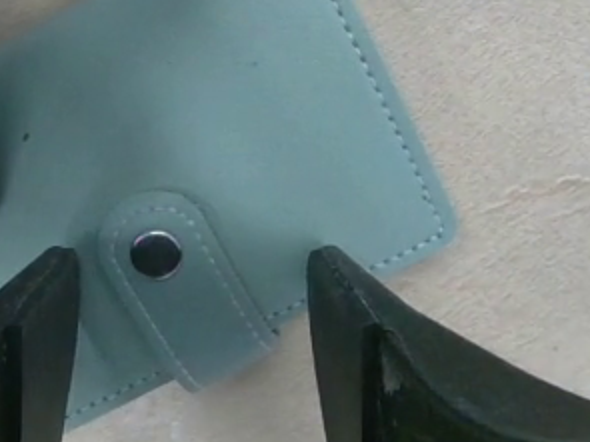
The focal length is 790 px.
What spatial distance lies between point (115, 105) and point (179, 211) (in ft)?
0.077

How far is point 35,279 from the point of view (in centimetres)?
12.1

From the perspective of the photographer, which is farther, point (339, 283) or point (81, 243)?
point (81, 243)

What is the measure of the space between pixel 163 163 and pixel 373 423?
0.070 meters

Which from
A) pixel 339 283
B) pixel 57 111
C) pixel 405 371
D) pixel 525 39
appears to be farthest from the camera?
pixel 525 39

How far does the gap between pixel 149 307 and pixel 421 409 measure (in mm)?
83

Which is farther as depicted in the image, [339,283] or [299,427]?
[299,427]

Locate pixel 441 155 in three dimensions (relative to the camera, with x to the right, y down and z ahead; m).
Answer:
(0.030, -0.014, 0.170)

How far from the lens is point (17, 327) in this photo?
99 millimetres

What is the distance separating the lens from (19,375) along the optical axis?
97mm

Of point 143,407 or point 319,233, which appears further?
point 143,407

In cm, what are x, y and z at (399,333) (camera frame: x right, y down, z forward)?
(1.3, 1.4, 10.2)

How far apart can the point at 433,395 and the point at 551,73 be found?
10.5 centimetres

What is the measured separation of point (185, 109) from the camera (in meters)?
0.147

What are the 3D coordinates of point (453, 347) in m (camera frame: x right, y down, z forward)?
(0.019, 0.015, 0.099)

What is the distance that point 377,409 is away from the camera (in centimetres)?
9.6

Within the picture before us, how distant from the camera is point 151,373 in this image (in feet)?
0.513

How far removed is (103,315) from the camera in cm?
15.3

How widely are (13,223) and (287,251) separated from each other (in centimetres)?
5.4

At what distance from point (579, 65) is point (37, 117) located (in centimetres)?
11.0

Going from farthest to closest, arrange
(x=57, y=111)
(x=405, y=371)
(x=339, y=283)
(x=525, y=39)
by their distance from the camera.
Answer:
(x=525, y=39) > (x=57, y=111) > (x=339, y=283) > (x=405, y=371)

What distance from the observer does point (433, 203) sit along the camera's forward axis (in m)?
0.155

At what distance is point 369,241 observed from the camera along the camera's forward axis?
155 mm
